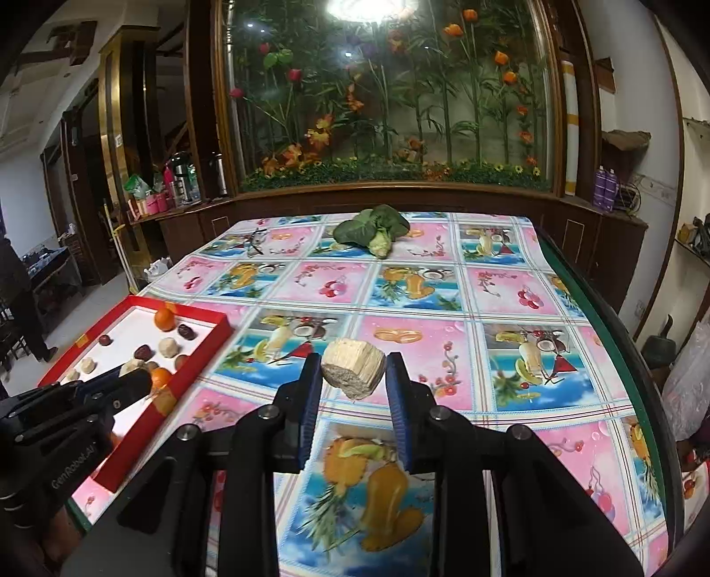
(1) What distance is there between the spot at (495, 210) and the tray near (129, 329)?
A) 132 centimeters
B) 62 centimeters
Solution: A
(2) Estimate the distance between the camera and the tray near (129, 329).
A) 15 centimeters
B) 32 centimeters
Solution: B
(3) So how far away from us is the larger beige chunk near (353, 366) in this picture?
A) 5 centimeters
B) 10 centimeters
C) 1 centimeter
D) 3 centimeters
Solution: B
